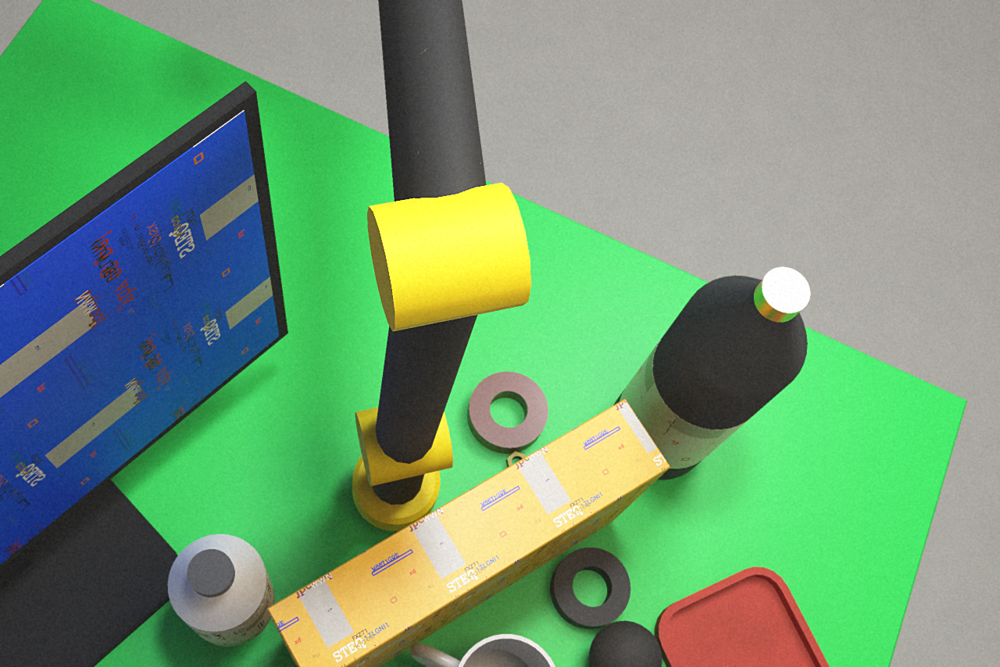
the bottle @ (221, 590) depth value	75.5 centimetres
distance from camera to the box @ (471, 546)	74.5 centimetres
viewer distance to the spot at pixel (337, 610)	72.0 centimetres
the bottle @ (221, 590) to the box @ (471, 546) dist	16.8 centimetres
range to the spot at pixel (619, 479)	77.3 centimetres
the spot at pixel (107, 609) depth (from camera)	87.3 centimetres
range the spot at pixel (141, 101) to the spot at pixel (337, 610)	54.8 centimetres
